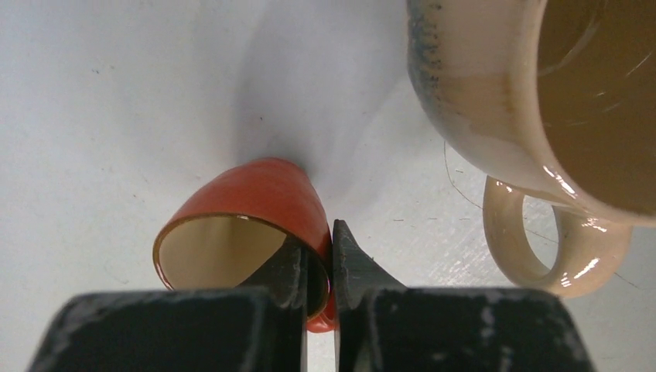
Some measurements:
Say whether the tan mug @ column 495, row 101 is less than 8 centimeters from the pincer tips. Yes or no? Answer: no
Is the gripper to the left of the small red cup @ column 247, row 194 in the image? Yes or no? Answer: no
